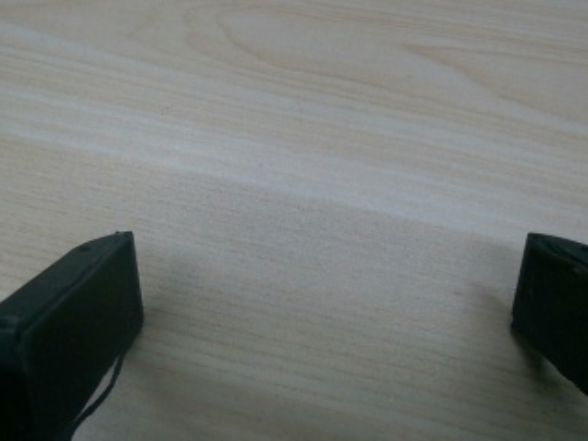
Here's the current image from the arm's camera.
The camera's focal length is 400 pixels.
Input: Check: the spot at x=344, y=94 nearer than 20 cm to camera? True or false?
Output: True.
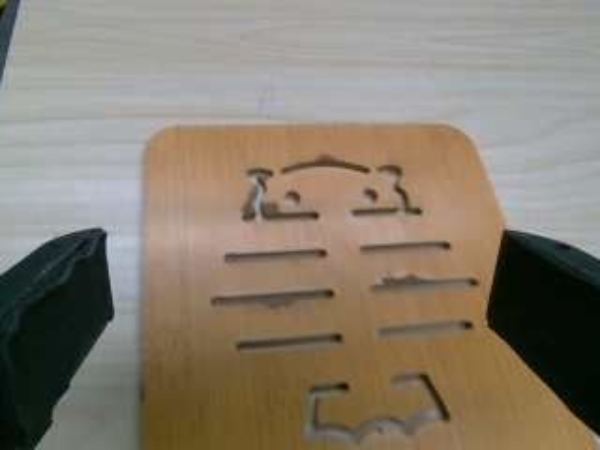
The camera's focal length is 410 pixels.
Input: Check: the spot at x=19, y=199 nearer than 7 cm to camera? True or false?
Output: False.
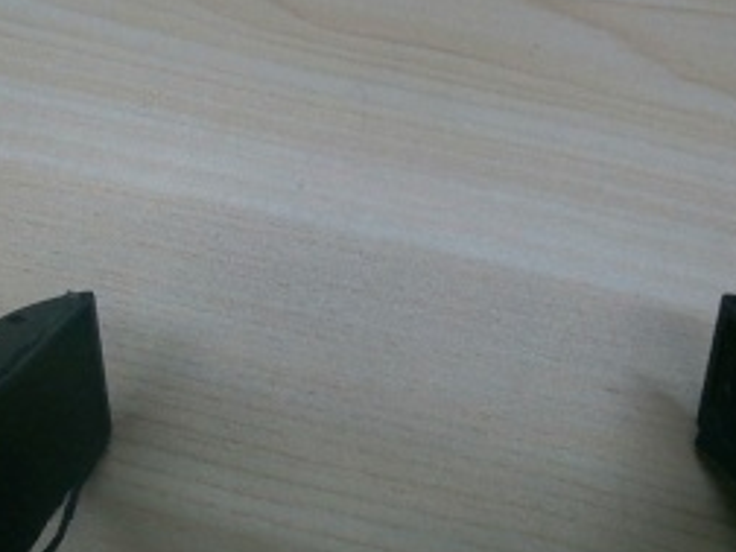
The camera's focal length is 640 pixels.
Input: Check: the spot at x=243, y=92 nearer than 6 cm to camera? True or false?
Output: False.
